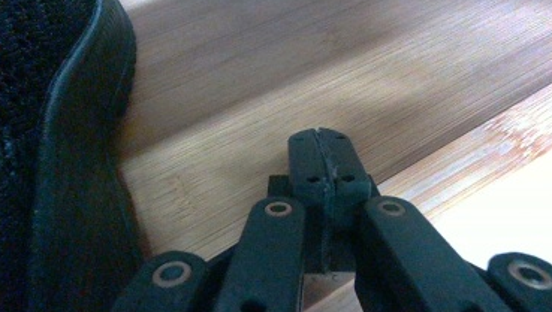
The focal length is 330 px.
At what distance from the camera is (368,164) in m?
0.116

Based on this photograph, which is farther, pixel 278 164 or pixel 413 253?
pixel 278 164

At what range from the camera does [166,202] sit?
0.380ft

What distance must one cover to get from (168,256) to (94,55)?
9.7 centimetres

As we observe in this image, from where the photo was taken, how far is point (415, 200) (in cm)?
10.5

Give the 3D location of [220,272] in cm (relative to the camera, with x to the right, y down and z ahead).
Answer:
(-1.1, 2.3, 6.4)

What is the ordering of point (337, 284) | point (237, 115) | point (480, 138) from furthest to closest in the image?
1. point (237, 115)
2. point (480, 138)
3. point (337, 284)

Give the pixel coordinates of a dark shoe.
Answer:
(36, 118)

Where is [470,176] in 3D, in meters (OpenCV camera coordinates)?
(0.066, 0.007, 0.108)

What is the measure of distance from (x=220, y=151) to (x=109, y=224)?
0.047 meters

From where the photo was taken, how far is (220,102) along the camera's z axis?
0.138 meters

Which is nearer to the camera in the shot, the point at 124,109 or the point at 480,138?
the point at 480,138

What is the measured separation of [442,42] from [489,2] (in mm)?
41

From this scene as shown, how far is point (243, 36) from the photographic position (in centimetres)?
15.8

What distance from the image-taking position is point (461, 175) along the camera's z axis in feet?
0.354

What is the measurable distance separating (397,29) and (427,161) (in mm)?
76

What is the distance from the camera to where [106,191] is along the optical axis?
3.73 inches

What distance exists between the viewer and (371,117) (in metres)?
0.127
